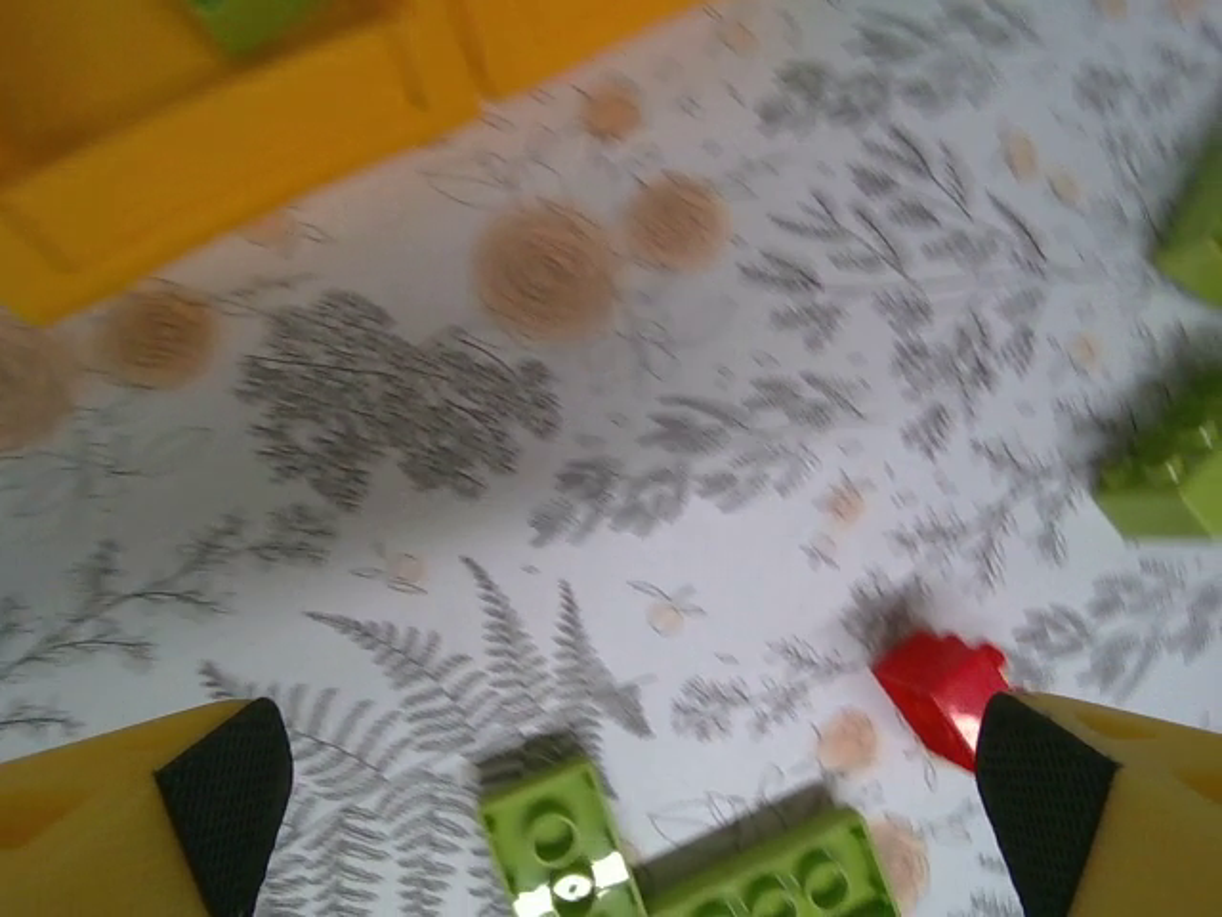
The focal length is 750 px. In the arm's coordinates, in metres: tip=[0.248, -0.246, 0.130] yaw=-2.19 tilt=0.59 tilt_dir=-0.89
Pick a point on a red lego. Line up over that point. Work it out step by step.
Red lego: at (940, 679)
Where the gripper would land: (556, 632)
Error right in the picture ≈ 0.098 m
Error up in the picture ≈ -0.013 m
Picture right, in the arm's axes = (cos(yaw), sin(yaw)) = (cos(-2.19), sin(-2.19)) = (-0.580, -0.814)
Picture up, in the arm's axes = (-sin(yaw), cos(yaw)) = (0.814, -0.580)
Move = error right * picture right + error up * picture up = 0.098 * (-0.580, -0.814) + (-0.013) * (0.814, -0.580) = (-0.067, -0.072) m
Target = tip + move = (0.248, -0.246) + (-0.067, -0.072) = (0.181, -0.318) m
Length of the move = sqrt((-0.067)^2 + (-0.072)^2) = 0.098 m
Lined up to begin with (within 0.02 m)? 0.098 >= 0.02, so no
